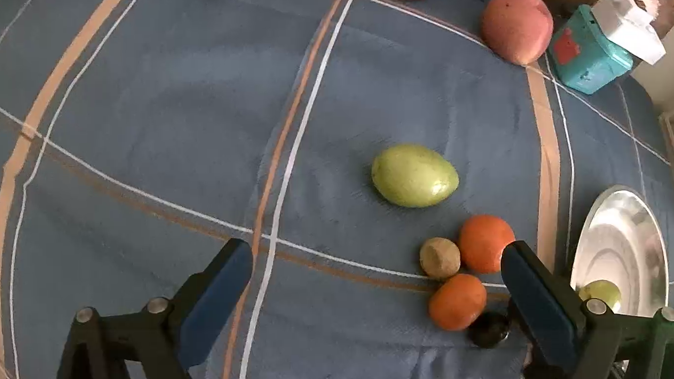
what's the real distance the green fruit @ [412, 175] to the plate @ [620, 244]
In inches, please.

11.1

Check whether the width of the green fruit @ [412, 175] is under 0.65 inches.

no

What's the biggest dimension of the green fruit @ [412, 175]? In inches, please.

2.1

